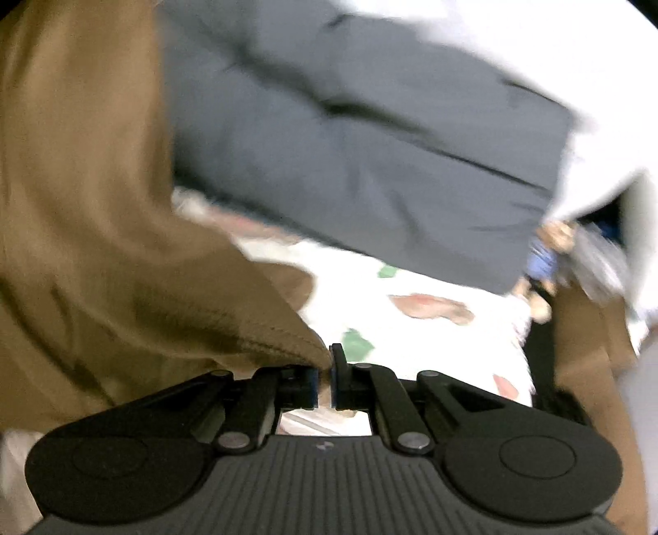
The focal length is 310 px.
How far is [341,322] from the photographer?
1.482ft

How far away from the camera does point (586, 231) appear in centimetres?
53.6

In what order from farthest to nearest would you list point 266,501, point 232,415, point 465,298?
point 465,298, point 232,415, point 266,501

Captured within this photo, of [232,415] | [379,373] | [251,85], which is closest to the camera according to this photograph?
[232,415]

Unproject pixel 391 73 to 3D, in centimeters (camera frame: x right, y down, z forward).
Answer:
(9.8, -31.5, 38.2)

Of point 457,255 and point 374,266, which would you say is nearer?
point 457,255

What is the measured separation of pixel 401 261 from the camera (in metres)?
0.559

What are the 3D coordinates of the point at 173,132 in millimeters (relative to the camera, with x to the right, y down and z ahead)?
(-247, -239, 406)

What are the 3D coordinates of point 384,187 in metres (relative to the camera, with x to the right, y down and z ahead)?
(0.093, -0.150, 0.472)

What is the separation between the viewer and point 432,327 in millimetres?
504

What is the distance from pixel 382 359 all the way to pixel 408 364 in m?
0.051

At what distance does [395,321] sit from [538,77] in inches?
22.40

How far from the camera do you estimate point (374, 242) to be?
53.8 cm

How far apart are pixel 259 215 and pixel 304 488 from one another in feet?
1.731

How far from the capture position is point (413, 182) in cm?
46.1

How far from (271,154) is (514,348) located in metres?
0.577

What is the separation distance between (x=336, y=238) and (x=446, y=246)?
19.8 cm

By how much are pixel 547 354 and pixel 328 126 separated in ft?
2.281

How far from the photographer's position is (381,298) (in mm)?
539

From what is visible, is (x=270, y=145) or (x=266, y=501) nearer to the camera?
(x=266, y=501)

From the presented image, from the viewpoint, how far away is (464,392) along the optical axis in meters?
0.076

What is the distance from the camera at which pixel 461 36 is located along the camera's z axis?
0.376 metres

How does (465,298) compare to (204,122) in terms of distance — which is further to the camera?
(465,298)
